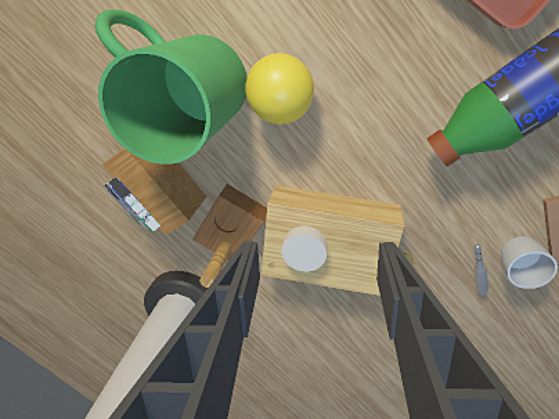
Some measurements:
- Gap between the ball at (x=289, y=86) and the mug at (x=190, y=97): 6 millimeters
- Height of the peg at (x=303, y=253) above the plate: 14 millimeters
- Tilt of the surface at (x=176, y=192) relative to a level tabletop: 89°
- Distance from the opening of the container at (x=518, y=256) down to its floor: 26 millimeters
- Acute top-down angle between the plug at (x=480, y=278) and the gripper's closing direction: 75°
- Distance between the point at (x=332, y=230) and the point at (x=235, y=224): 101 millimeters
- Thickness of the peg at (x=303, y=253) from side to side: 42 millimeters
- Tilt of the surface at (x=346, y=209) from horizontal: 89°
